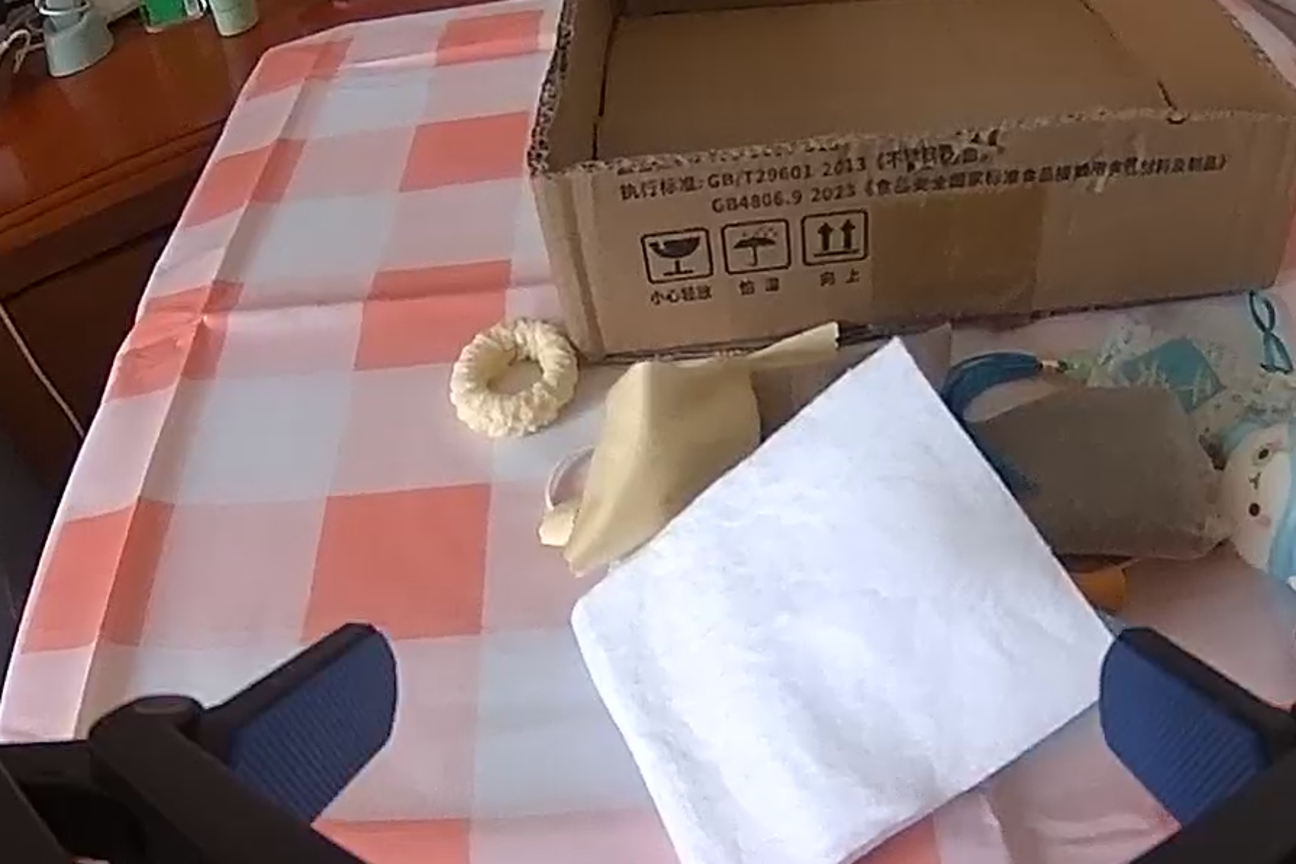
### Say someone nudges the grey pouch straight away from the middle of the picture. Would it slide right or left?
right

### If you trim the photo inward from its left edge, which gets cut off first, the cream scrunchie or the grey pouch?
the cream scrunchie

